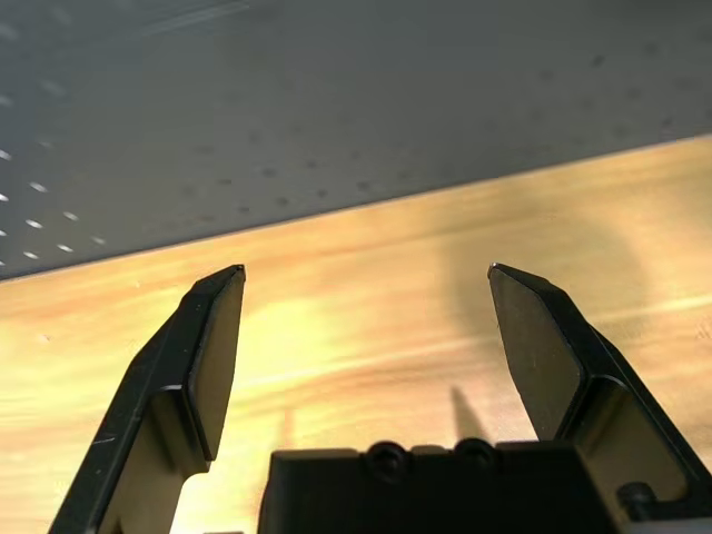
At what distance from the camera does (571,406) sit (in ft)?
0.287

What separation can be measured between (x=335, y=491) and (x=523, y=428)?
16.2cm

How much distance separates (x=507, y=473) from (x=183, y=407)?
0.183ft

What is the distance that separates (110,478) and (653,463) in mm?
86

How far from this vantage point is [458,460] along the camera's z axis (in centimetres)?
6.3

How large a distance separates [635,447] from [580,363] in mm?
16

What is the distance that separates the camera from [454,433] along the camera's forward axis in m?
0.202

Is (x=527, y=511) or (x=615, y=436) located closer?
(x=527, y=511)

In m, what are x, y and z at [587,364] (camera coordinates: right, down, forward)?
(0.044, 0.018, 0.083)

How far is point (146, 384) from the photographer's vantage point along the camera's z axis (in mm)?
77

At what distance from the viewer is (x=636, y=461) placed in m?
0.076

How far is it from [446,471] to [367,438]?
0.156m

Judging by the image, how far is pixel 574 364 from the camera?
0.278 ft

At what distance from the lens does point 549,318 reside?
96 mm

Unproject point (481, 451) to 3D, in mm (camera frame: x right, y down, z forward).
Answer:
(18, 27, 64)

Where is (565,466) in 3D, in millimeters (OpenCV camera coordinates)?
(30, 28, 63)

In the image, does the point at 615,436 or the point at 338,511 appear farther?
the point at 615,436

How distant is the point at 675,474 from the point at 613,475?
16 millimetres

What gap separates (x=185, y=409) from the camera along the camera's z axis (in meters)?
0.080

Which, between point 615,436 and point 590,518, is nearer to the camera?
point 590,518

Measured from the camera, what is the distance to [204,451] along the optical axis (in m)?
0.089
